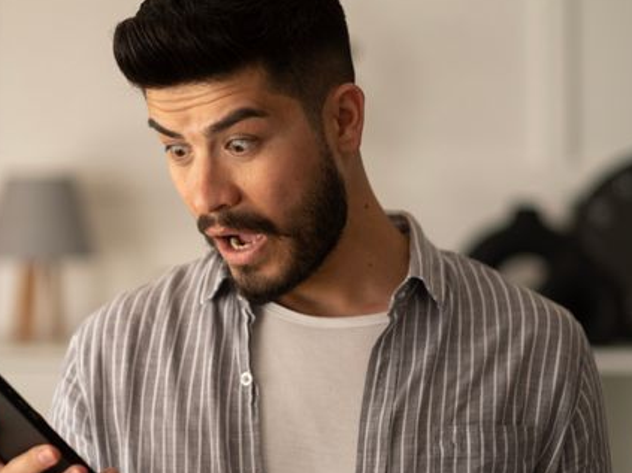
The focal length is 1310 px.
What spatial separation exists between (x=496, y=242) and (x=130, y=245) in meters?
0.94

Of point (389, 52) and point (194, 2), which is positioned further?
point (389, 52)

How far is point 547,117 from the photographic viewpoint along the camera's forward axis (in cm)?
347

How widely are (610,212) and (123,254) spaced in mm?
1271

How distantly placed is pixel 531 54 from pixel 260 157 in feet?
7.08

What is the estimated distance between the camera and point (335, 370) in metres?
1.56

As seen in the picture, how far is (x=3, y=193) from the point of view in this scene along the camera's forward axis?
3.23 m

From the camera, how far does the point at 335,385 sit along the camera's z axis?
1558 mm

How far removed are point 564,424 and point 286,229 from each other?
1.37 feet

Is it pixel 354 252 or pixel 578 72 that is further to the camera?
pixel 578 72

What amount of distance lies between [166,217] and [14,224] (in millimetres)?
421

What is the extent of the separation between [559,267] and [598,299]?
4.9 inches

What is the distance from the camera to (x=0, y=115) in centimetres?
341

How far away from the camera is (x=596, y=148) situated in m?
3.48

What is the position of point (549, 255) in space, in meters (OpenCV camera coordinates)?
(0.58, 0.05, 3.26)

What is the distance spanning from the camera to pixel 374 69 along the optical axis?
3422 millimetres

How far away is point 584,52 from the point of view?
349cm

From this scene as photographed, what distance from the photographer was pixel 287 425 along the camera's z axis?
1.53m

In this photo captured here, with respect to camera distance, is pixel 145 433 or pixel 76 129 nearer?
pixel 145 433

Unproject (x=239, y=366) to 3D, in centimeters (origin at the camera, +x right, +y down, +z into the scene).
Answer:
(-9, 16, 157)

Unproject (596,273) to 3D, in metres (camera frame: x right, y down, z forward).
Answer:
(0.69, 0.09, 3.24)
